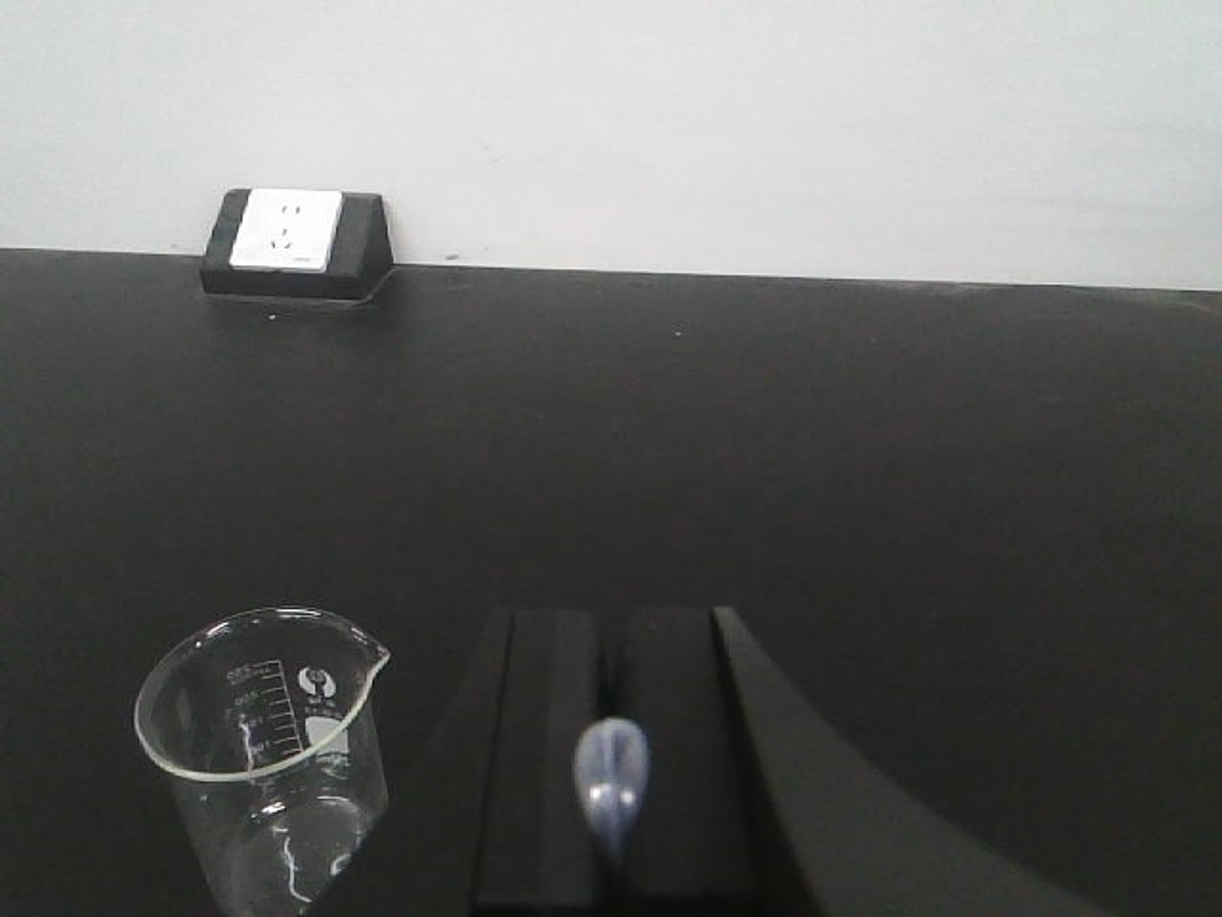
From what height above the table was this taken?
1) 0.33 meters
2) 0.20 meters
1)
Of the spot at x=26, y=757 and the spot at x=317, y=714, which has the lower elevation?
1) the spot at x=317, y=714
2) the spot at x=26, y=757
2)
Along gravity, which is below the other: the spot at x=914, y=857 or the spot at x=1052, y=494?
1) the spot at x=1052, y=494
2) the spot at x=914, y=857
1)
